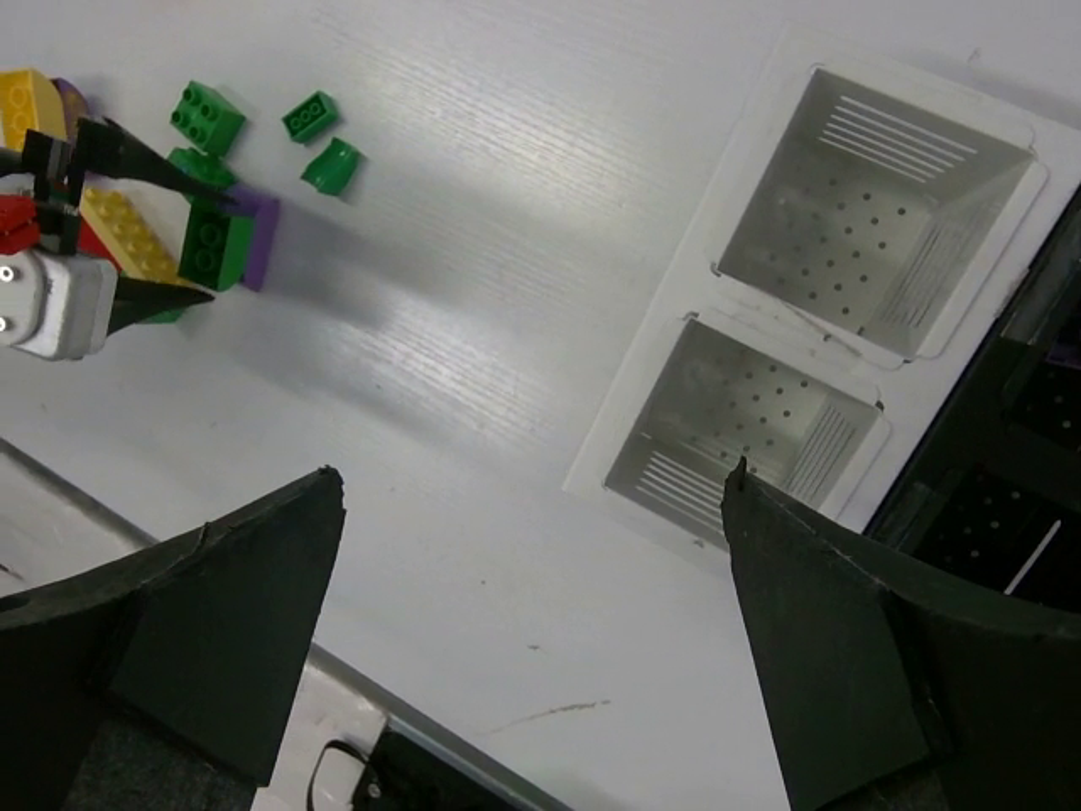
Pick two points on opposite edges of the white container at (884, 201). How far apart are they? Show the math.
True span ≈ 10.4 cm
Edges: (681, 246), (956, 379)
Span in pixels = sqrt((956 - 681)^2 + (379 - 246)^2) = 305 px
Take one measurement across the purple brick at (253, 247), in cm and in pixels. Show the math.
True span ≈ 6.3 cm
Edges: (253, 190), (253, 289)
Span in pixels = 289 - 190 = 99 px
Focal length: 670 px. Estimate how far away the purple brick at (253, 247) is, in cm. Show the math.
Distance from the camera = focal length * true span / span in pixels = 670 * 6.3 / 99 = 42.6 cm
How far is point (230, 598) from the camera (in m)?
0.099
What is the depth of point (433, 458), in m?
0.426
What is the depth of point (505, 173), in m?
0.385
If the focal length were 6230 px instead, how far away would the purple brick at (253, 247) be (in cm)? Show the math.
Distance from the camera = focal length * true span / span in pixels = 6230 * 6.3 / 99 = 396.5 cm
